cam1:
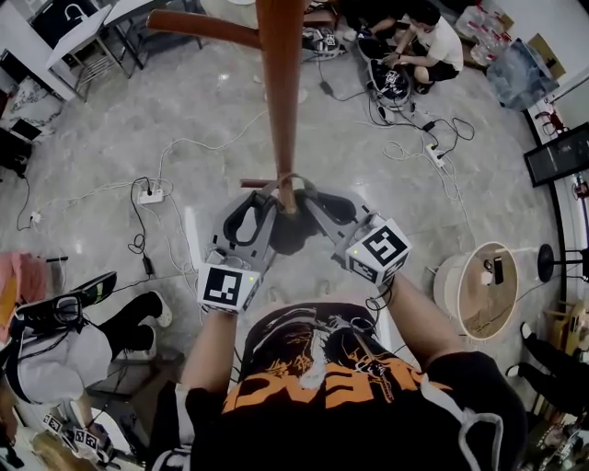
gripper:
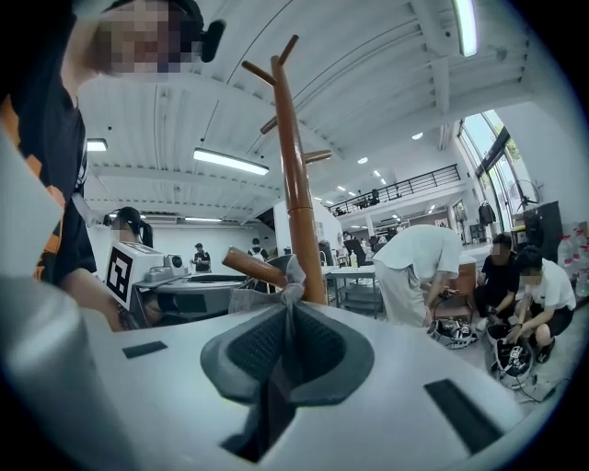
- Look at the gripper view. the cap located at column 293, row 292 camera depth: 0.11 metres.
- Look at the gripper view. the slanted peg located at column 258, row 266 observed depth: 0.11 metres.
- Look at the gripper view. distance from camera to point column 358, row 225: 5.67 metres.
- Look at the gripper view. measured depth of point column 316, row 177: 2.97 metres.
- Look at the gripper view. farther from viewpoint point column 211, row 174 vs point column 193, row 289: Point column 211, row 174.
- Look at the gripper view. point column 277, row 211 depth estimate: 3.86 metres.
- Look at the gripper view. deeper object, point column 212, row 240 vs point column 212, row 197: Point column 212, row 240.
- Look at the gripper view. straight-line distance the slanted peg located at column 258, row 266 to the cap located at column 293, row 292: 0.03 metres.
